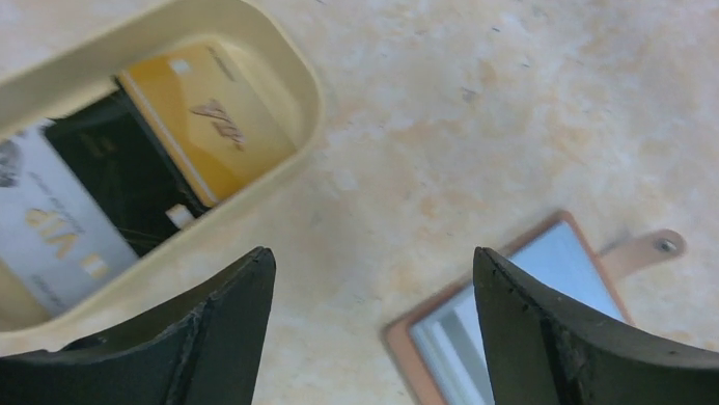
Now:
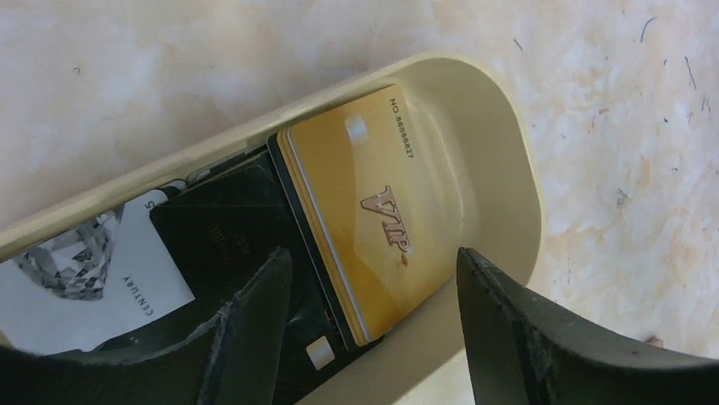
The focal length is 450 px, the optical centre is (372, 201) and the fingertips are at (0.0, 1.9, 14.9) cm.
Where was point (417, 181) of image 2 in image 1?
[242, 96]
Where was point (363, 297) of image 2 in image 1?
[206, 173]
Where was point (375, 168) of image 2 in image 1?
[199, 88]
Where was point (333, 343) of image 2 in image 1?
[190, 208]
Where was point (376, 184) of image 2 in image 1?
[202, 98]
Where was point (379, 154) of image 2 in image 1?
[201, 79]
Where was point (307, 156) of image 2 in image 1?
[143, 85]
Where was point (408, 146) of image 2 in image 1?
[229, 75]
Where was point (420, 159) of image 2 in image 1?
[244, 82]
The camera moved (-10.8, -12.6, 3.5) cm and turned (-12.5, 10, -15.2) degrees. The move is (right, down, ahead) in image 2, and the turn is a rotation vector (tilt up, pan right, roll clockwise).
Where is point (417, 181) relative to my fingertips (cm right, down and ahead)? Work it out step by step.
In image 1: (242, 96)
Lens distortion: small
Corrected for the turn = (242, 96) rotated by (12.5, -10, 15.2) degrees = (188, -74)
Disparity in y = -74 - 181 = -255 px
Pixels from centre = -74 - 201 = -275 px
Depth = (focal length * move down - pixels from centre * move ahead) / disparity = (450 * (-12.6) - (-275) * 3.5) / (-255) = (-5670 - (-962.5)) / (-255) = -4707.5 / (-255) = 18.5 cm
Right of the camera = (x - centre x) * depth / focal length = (417 - 372) * 18.5 / 450 = 1.9 cm
Down from the camera = (y - centre y) * depth / focal length = (181 - 201) * 18.5 / 450 = -0.8 cm
Offset = (right, down, depth) - fingertips = (1.9, -0.8, 18.5) - (0.0, 1.9, 14.9) = (1.9, -2.7, 3.6) cm
Between the fingers? no
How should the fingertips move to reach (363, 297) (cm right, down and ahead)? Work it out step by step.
In image 1: (206, 173)
Lens distortion: small
Corrected for the turn = (206, 173) rotated by (12.5, -10, 15.2) degrees = (128, 4)
Disparity in y = 4 - 297 = -293 px
Pixels from centre = 4 - 201 = -197 px
Depth = (focal length * move down - pixels from centre * move ahead) / disparity = (450 * (-12.6) - (-197) * 3.5) / (-293) = (-5670 - (-689.5)) / (-293) = -4980.5 / (-293) = 17.0 cm
Right of the camera = (x - centre x) * depth / focal length = (363 - 372) * 17.0 / 450 = -0.3 cm
Down from the camera = (y - centre y) * depth / focal length = (297 - 201) * 17.0 / 450 = 3.6 cm
Offset = (right, down, depth) - fingertips = (-0.3, 3.6, 17.0) - (0.0, 1.9, 14.9) = (-0.3, 1.7, 2.1) cm
Between the fingers? no
